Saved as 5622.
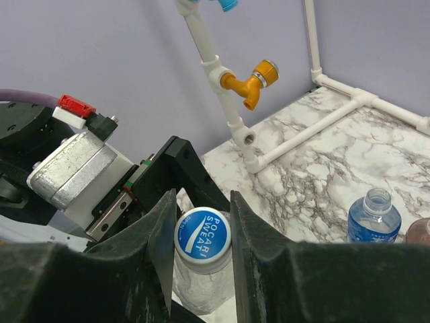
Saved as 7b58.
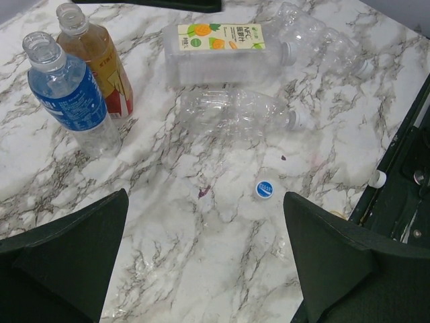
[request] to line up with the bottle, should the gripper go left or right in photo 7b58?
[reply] Left
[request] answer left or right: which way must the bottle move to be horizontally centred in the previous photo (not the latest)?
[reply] Left
